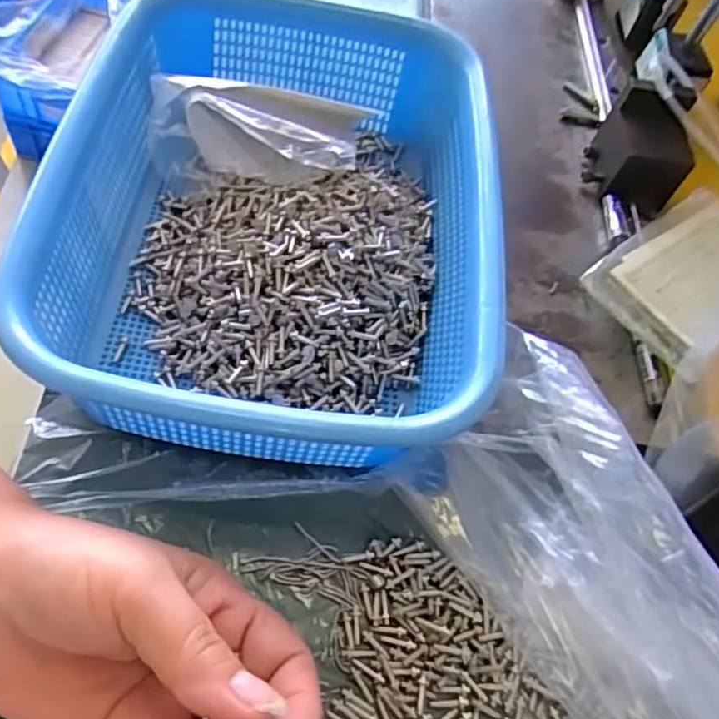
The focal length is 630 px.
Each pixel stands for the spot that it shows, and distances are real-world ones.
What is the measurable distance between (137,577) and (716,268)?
0.35 meters

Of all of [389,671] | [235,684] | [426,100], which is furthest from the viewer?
[426,100]

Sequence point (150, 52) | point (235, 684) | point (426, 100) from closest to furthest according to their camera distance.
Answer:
point (235, 684), point (150, 52), point (426, 100)

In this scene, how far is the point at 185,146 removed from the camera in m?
0.36

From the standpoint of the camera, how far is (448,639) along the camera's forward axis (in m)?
0.26

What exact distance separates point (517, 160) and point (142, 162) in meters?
0.24

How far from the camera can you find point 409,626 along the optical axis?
262mm

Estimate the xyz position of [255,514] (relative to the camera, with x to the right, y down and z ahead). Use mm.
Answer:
(-47, 70, 276)

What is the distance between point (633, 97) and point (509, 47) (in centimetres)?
13.6

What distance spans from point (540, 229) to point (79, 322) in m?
0.27

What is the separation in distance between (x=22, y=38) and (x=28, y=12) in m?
0.05

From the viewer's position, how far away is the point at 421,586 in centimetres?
27.2

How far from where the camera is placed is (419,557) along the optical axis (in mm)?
283

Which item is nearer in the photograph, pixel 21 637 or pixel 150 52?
pixel 21 637

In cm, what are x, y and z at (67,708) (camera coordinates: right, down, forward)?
(-9.9, 11.8, 19.7)

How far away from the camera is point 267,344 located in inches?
12.01

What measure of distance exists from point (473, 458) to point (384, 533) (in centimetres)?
5.2

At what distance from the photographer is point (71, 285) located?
293mm

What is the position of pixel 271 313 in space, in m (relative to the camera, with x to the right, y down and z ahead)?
(-0.044, -0.022, 0.309)

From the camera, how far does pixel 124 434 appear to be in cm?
28.6

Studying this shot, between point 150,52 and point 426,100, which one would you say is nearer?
point 150,52

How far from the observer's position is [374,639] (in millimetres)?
258

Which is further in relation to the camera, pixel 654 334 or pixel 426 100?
pixel 426 100
